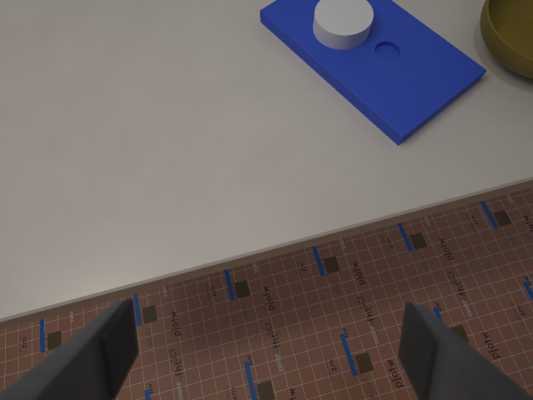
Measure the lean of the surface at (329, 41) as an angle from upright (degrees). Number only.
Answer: 0
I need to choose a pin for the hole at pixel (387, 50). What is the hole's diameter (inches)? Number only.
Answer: 0.8
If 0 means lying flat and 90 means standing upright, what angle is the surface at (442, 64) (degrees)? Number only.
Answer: 0
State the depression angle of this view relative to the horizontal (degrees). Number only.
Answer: 68
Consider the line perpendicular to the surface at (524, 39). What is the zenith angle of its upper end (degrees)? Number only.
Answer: 0
